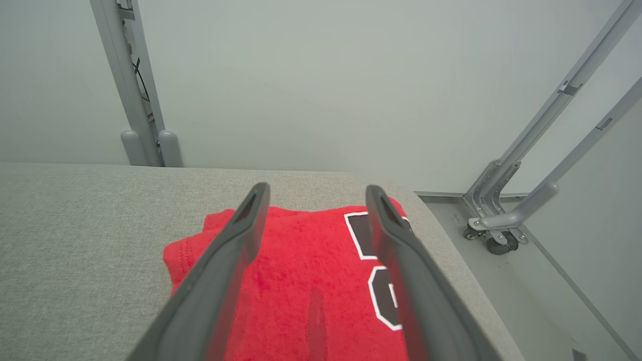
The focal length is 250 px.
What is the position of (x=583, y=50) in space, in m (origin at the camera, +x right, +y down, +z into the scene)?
(0.645, -0.311, 0.564)

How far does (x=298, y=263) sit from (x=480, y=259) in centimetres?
74.1

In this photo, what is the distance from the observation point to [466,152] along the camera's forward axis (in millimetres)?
732

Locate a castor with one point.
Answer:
(494, 240)

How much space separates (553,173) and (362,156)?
21.07 inches

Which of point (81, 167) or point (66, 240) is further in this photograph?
point (81, 167)

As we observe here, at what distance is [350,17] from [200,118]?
1.244 feet

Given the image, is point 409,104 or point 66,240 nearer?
point 66,240

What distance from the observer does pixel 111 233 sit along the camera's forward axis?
0.22 meters

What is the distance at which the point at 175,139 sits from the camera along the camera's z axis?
1.868ft

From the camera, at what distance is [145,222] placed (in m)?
0.24

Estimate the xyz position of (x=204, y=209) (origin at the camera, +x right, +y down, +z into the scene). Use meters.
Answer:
(-0.127, 0.036, 0.267)

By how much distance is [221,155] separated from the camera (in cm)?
62.6

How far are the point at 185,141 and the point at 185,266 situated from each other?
19.66 inches

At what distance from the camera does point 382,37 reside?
0.49 meters

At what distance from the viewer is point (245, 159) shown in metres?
0.65

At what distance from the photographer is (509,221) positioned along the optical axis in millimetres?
727

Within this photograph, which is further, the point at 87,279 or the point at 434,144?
the point at 434,144
